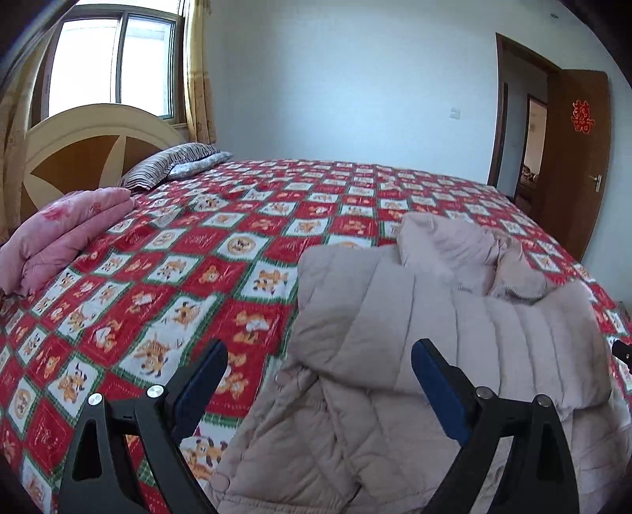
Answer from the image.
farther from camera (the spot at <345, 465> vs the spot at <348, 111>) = the spot at <348, 111>
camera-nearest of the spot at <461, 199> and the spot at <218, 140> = the spot at <461, 199>
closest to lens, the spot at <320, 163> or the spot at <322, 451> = the spot at <322, 451>
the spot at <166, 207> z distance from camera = 61 centimetres
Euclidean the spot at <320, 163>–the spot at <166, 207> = 79 centimetres
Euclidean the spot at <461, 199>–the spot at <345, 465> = 84 centimetres
